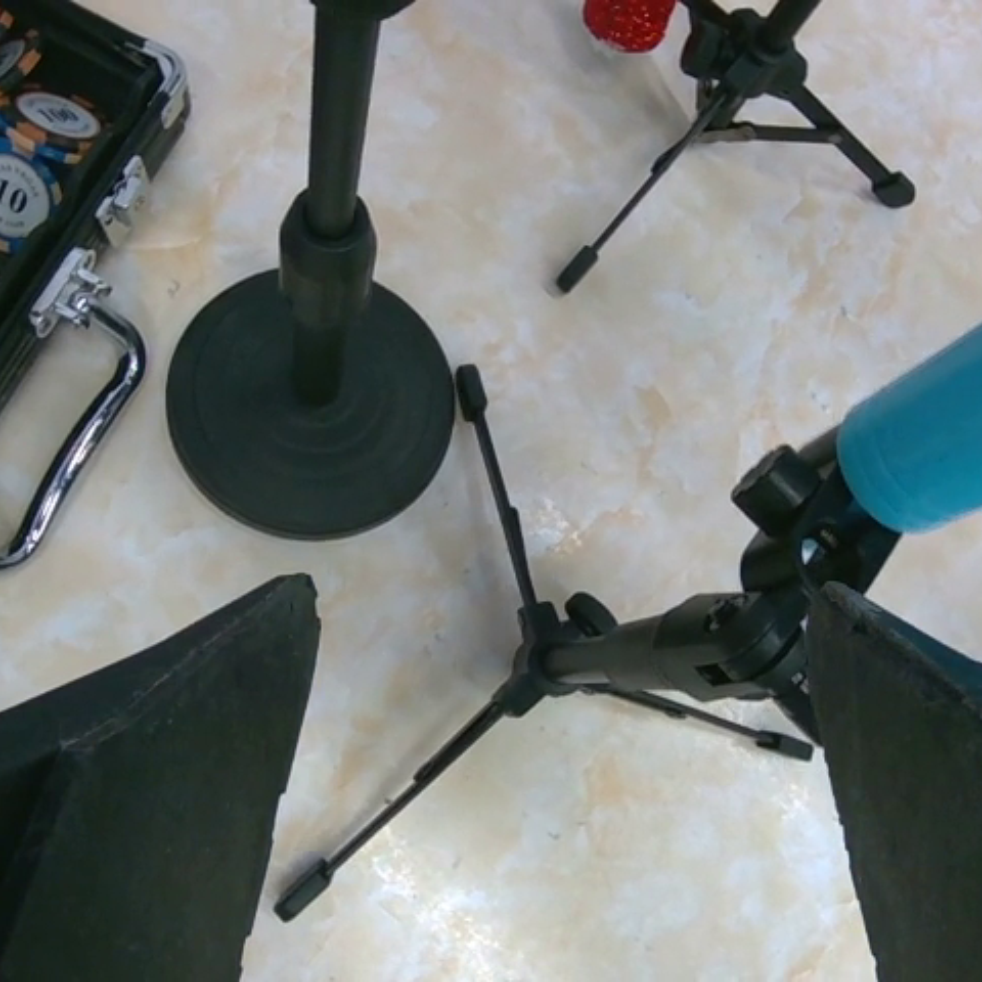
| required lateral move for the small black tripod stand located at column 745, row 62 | right |
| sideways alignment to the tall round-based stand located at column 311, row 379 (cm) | left: 8.4 |
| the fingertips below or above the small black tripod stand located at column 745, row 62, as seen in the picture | below |
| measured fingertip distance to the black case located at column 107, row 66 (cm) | 30.7 |
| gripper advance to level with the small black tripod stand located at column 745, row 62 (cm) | 28.8 |
